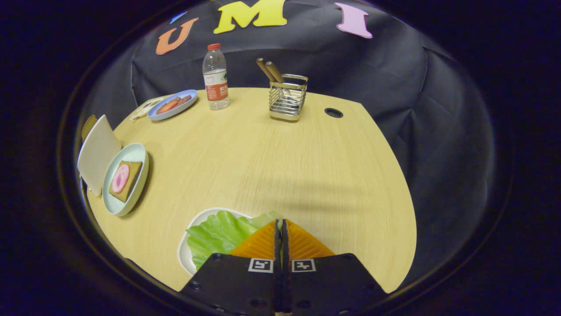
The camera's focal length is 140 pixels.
Q: Pick the nearer of the spot at pixel (211,156) and the spot at pixel (236,66).
A: the spot at pixel (211,156)
Q: Now determine: the spot at pixel (248,84) or the spot at pixel (348,107), which is farther from the camera?
A: the spot at pixel (248,84)
Q: Tell me which of the spot at pixel (303,165) and the spot at pixel (232,132) is more distant from the lens.
A: the spot at pixel (232,132)
Q: Need depth of the spot at pixel (280,134) from the camera.
A: 29.4 cm
Q: Give me the direct distance from the spot at pixel (232,132) to the spot at pixel (236,66).
A: 48.1 cm
